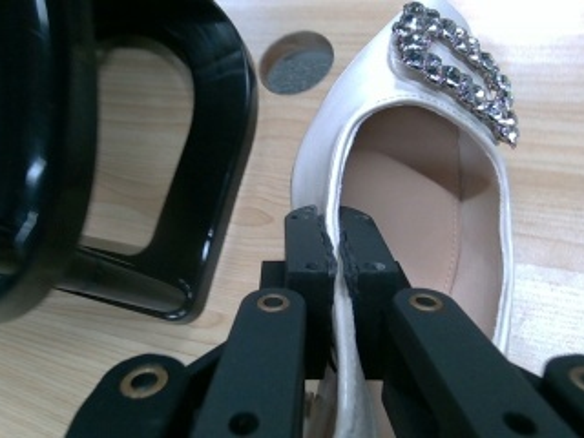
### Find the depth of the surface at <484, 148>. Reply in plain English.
Somewhere near 0.142 m.

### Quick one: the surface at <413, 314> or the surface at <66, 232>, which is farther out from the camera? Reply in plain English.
The surface at <66, 232> is the more distant one.

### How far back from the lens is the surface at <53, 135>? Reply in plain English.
About 0.114 m from the camera.

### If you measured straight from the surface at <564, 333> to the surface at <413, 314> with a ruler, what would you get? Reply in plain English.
roughly 0.136 m

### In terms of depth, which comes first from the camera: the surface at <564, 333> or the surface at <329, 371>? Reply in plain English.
That's the surface at <329, 371>.

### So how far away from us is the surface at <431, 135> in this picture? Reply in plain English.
It's about 0.153 m away.

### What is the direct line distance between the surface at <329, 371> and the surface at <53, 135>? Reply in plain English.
0.099 m

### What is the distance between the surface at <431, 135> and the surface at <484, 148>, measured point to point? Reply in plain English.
It's about 0.020 m.

